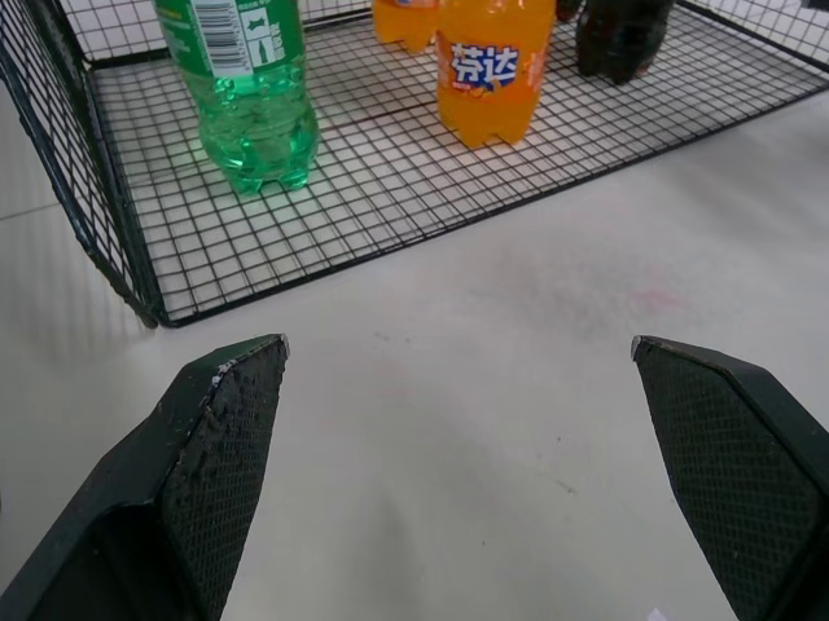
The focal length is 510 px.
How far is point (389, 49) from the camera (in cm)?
40.7
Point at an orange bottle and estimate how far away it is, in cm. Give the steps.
Location: (494, 42)
Edges: (439, 73), (543, 73)
Apparent size = 543 − 439 = 104 px
True size ≈ 5.9 cm
Distance = focal length × true size ÷ apparent size = 510 × 5.9 ÷ 104 = 28.9 cm
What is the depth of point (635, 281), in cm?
25.7
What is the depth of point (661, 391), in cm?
9.4
